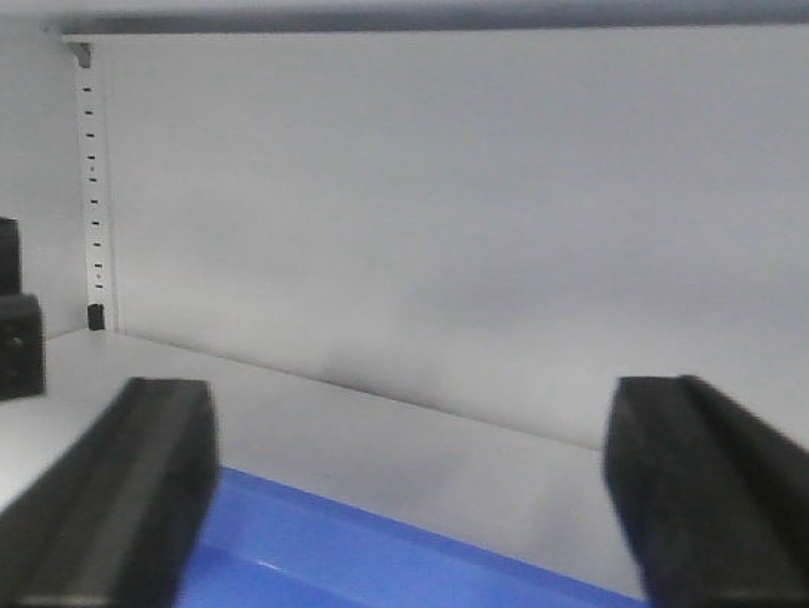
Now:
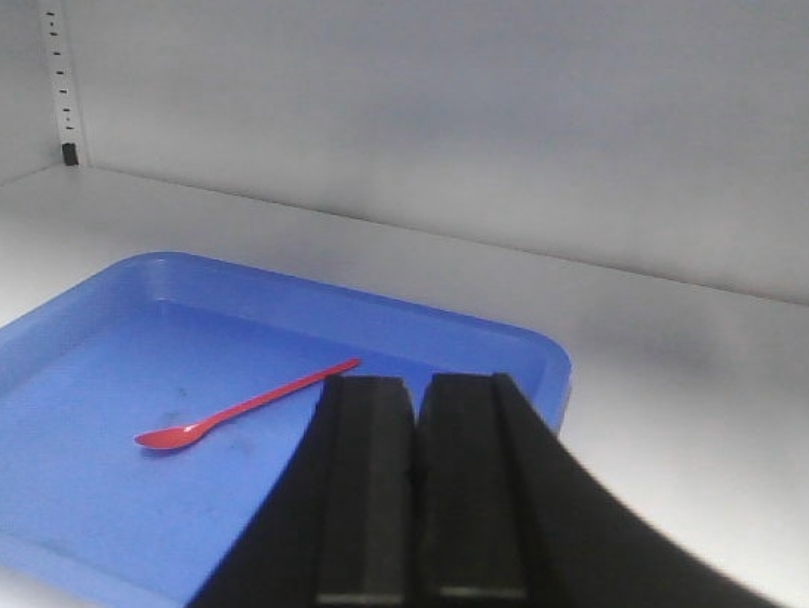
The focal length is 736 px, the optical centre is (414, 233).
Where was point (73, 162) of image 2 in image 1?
[98, 326]
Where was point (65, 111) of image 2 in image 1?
[97, 267]
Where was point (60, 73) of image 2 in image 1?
[95, 223]
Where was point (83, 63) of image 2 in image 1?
[122, 212]
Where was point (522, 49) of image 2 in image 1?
[656, 191]
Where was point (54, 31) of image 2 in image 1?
[93, 177]
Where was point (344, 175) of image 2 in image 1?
[416, 350]
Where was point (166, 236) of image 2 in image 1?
hidden
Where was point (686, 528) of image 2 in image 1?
out of view
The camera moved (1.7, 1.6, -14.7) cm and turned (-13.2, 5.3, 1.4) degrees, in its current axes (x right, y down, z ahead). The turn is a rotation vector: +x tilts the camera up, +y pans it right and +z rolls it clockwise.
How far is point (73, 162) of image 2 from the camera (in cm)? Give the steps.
Same point in image 1: (98, 326)
Lens distortion: small
Corrected for the turn = (98, 326) rotated by (13.2, -5.3, -1.4) degrees = (15, 165)
Shift in x = 15 − 73 = -58 px
Pixels from centre = 15 − 414 = -399 px
Depth = (focal length × move right − pixels from centre × move ahead) / shift = (736 × 1.7 − (-399) × (-14.7)) / (-58) = (1251.2 − 5865.3) / (-58) = -4614.1 / (-58) = 79.6 cm
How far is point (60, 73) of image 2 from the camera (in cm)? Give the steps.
Same point in image 1: (95, 223)
Lens distortion: small
Corrected for the turn = (95, 223) rotated by (13.2, -5.3, -1.4) degrees = (-3, 54)
Shift in x = -3 − 60 = -63 px
Pixels from centre = -3 − 414 = -417 px
Depth = (focal length × move right − pixels from centre × move ahead) / shift = (736 × 1.7 − (-417) × (-14.7)) / (-63) = (1251.2 − 6129.9) / (-63) = -4878.7 / (-63) = 77.4 cm
